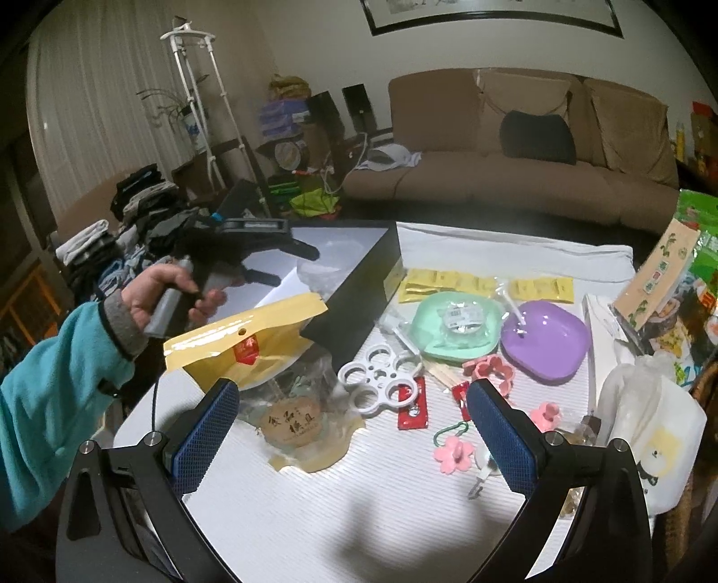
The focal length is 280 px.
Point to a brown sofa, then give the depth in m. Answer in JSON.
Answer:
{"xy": [516, 166], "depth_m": 0.870}

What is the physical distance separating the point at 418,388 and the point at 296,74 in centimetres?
218.9

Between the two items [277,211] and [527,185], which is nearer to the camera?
[527,185]

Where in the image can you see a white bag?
(651, 431)

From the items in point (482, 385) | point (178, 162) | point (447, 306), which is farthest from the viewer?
point (178, 162)

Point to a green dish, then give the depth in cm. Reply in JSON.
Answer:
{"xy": [458, 323], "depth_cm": 33.6}

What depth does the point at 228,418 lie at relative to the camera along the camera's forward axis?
0.315 ft

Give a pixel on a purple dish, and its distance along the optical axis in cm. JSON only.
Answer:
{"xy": [545, 341], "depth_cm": 29.9}

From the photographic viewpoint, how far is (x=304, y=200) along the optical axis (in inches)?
56.51

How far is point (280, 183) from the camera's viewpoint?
1735mm

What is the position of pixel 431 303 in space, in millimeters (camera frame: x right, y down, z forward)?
(116, 9, 389)

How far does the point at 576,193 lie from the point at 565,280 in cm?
61.6

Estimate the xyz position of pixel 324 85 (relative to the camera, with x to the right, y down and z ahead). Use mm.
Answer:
(-197, -1486, 1497)

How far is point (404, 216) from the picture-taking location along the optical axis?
1.096m

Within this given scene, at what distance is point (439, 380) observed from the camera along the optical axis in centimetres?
31.5

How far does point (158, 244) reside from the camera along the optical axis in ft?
2.787

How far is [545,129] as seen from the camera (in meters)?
0.837

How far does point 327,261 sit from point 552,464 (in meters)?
0.538

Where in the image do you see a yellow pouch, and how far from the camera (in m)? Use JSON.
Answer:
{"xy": [242, 345], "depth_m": 0.197}

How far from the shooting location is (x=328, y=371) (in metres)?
0.252

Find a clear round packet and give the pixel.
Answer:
[296, 422]

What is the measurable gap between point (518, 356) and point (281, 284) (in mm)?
472

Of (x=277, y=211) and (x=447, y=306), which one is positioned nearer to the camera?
(x=447, y=306)
